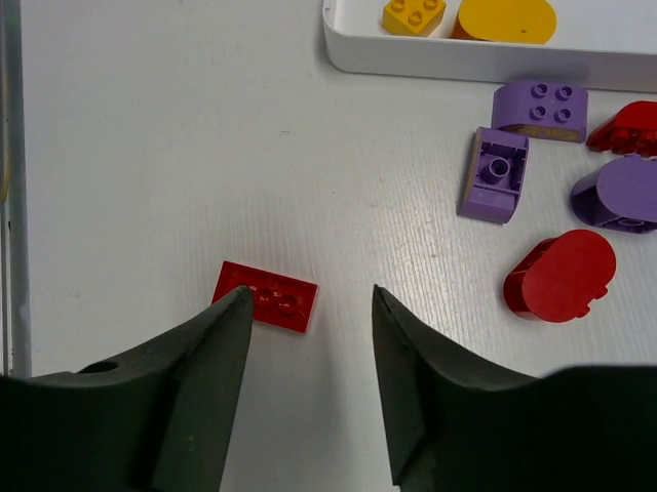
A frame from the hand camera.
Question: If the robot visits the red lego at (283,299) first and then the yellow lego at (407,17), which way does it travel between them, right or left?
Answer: Right.

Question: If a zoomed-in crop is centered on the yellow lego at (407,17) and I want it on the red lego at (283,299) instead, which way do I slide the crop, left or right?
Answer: Left.

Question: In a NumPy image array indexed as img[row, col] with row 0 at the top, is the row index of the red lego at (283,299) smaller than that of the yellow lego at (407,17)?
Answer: No.

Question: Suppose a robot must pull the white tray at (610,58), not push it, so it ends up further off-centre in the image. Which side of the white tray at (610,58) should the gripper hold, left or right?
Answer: Right.

